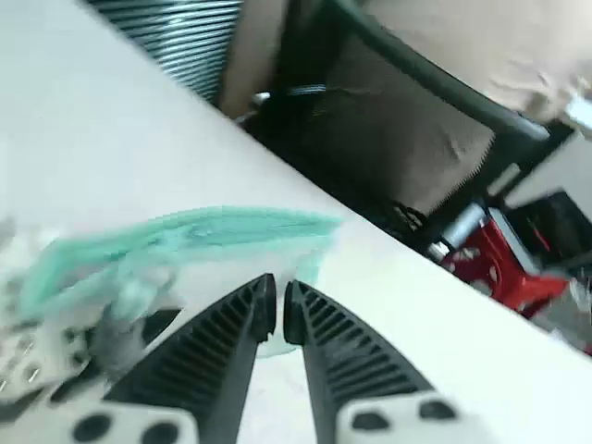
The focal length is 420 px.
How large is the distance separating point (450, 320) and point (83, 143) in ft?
1.467

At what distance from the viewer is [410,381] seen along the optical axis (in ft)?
0.286

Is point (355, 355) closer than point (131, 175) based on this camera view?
Yes

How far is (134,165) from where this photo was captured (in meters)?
0.451

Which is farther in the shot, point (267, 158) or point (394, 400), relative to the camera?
point (267, 158)

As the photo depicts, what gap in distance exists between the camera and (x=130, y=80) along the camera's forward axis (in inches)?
21.28

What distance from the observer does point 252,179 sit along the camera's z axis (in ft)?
1.666

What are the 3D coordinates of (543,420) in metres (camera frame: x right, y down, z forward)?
(0.263, 0.213, 0.436)

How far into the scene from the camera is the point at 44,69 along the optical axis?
492 millimetres

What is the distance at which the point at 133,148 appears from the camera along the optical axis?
1.534 feet

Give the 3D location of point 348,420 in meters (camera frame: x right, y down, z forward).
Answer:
(0.010, 0.037, 0.076)

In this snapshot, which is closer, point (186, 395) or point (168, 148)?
point (186, 395)

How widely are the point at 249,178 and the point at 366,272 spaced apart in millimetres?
178

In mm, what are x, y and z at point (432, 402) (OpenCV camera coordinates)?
(26, 35, 79)

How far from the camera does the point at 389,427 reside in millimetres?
74

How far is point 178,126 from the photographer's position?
0.519 m

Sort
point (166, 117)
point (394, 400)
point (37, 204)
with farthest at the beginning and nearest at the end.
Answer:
point (166, 117)
point (37, 204)
point (394, 400)

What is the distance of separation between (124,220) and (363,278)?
25.9 centimetres

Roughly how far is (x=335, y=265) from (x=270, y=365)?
0.471 feet

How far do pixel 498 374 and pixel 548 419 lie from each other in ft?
0.216

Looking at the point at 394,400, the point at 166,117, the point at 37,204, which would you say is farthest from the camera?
the point at 166,117

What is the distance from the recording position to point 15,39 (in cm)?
50.5

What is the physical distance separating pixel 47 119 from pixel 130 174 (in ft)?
0.348
